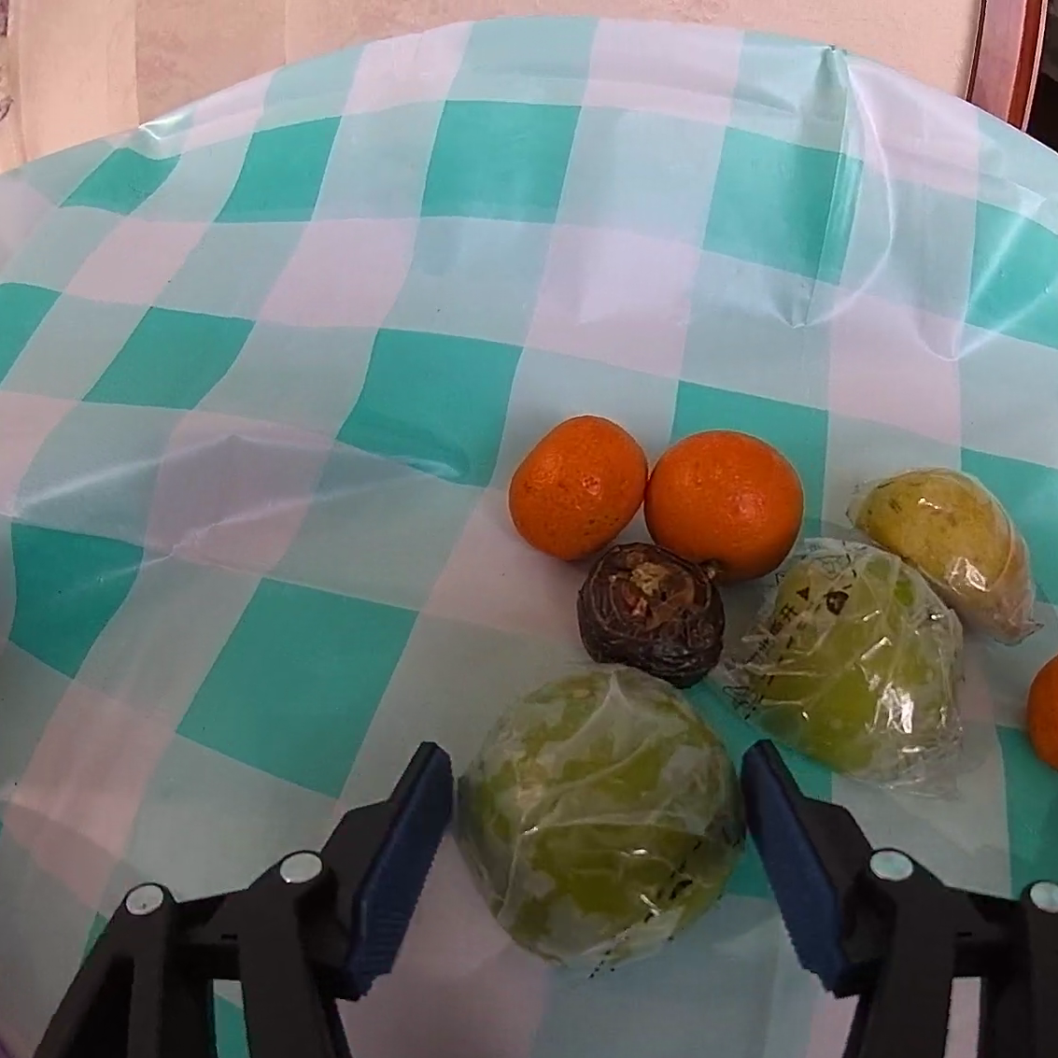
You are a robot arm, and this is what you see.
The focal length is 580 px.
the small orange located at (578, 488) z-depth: 6 inches
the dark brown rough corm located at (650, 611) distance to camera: 5 inches
